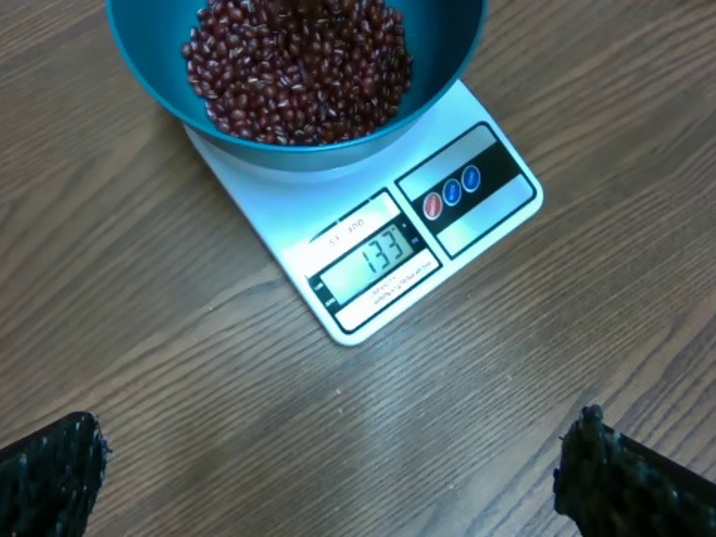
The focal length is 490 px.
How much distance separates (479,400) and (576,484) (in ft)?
0.62

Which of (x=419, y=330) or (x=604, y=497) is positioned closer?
(x=604, y=497)

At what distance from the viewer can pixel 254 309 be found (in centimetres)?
28.0

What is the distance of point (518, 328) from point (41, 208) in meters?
0.29

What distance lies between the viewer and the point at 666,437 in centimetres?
27.8

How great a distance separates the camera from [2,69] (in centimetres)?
30.2

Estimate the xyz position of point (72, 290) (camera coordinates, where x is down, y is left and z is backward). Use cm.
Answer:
(1.3, 16.7, -27.6)

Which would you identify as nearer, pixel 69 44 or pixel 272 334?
pixel 272 334

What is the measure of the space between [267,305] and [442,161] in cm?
13.1

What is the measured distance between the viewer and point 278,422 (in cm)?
26.7

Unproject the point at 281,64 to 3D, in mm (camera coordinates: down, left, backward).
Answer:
(-105, 40, -249)

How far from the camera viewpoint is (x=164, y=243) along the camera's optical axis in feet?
0.93

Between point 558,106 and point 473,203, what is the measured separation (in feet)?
0.33

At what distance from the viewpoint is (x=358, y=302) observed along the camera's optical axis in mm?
268

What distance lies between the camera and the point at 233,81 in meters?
0.25

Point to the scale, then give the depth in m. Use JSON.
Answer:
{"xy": [375, 245], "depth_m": 0.273}

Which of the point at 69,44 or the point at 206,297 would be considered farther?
the point at 69,44

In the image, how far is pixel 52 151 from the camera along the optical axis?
29.3 centimetres
